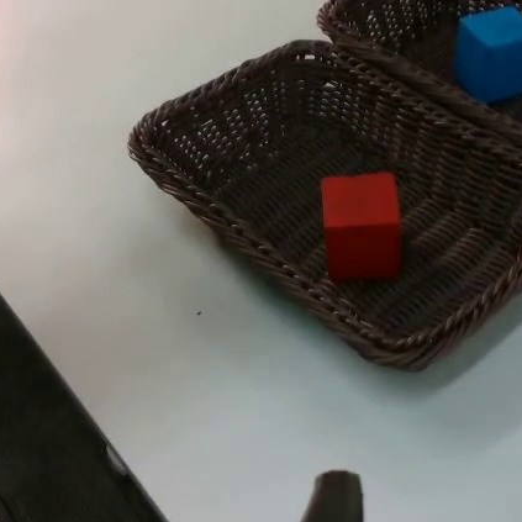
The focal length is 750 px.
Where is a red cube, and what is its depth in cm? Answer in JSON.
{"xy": [362, 225], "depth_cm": 47.0}
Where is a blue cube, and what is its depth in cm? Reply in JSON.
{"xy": [499, 48], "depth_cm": 58.2}
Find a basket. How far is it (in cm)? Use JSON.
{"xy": [244, 148], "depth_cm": 59.4}
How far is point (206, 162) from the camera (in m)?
0.579
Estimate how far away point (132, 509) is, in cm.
122.0
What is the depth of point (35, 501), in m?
1.232
